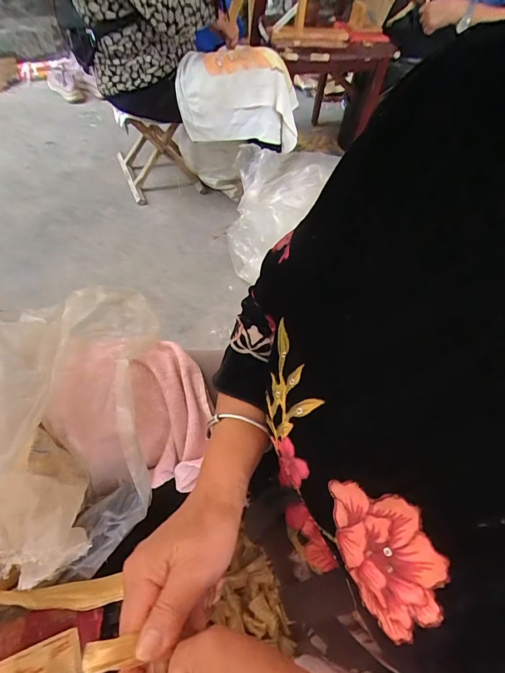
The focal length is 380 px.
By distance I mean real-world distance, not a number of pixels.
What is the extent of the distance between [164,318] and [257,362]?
757 mm

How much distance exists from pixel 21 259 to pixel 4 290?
13.5cm

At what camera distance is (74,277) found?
112.0 cm

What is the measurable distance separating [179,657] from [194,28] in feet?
3.763

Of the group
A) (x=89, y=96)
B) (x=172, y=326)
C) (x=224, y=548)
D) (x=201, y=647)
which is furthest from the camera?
(x=89, y=96)

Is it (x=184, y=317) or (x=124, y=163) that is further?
(x=124, y=163)

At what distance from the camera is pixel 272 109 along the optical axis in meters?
1.067

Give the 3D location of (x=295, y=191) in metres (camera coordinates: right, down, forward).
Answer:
(0.119, -0.408, 1.064)

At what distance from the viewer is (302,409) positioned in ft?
0.844

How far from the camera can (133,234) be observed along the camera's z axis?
1259 mm

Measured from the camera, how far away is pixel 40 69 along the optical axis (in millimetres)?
1885

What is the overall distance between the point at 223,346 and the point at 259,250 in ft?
0.897

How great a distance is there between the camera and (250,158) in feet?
3.589

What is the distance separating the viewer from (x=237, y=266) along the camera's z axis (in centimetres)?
118.6

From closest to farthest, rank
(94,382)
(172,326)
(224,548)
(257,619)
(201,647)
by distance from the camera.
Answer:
(201,647) → (224,548) → (94,382) → (257,619) → (172,326)

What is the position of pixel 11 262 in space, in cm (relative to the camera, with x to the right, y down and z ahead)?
(-72.5, -22.2, 114.4)

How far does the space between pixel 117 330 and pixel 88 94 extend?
179.1 centimetres

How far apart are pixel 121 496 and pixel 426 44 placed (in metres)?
1.637

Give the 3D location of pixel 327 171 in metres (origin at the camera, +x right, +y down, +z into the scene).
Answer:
(0.214, -0.468, 1.076)

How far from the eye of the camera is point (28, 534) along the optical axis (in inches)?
12.85

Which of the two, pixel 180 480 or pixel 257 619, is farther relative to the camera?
pixel 257 619

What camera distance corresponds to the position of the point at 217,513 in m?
0.266
